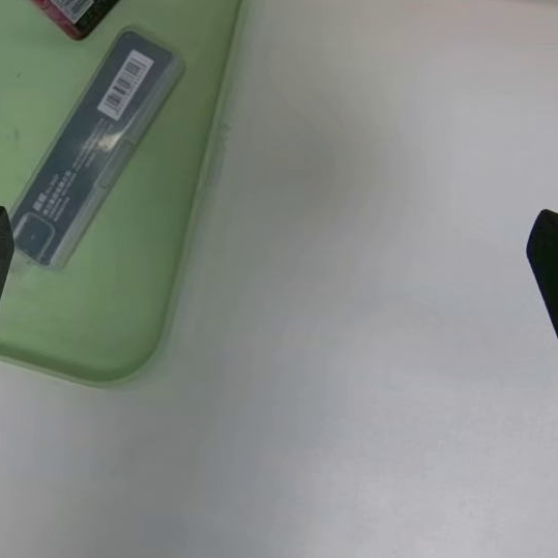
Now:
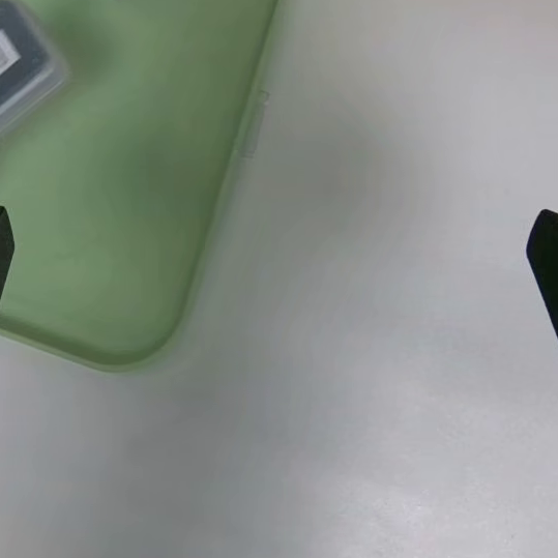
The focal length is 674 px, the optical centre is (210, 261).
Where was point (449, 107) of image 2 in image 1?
[391, 128]
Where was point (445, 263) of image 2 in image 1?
[396, 270]
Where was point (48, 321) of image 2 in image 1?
[39, 344]
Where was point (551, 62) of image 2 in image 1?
[480, 83]
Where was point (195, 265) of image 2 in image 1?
[170, 285]
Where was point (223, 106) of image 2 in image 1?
[187, 139]
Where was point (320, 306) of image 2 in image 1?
[285, 317]
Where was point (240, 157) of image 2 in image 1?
[206, 185]
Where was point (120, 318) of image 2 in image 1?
[105, 338]
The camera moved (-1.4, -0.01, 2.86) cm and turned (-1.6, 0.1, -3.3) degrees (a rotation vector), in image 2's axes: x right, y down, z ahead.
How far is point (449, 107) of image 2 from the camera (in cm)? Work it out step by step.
In image 1: (391, 128)
Lens distortion: small
With the camera's turn undone = (391, 128) rotated by (1.6, -0.1, 3.3) degrees = (399, 119)
Disparity in x = 399 - 449 = -50 px
Pixels from centre = 399 - 210 = 189 px
Depth = (focal length * move right - pixels from centre * move ahead) / disparity = (674 * (-1.4) - 189 * 2.86) / (-50) = (-943.6 - 540.54) / (-50) = -1484.14 / (-50) = 29.7 cm
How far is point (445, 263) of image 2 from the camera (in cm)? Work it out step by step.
In image 1: (396, 270)
Lens distortion: small
With the camera's turn undone = (396, 270) rotated by (1.6, -0.1, 3.3) degrees = (394, 262)
Disparity in x = 394 - 445 = -51 px
Pixels from centre = 394 - 210 = 184 px
Depth = (focal length * move right - pixels from centre * move ahead) / disparity = (674 * (-1.4) - 184 * 2.86) / (-51) = (-943.6 - 526.24) / (-51) = -1469.84 / (-51) = 28.8 cm
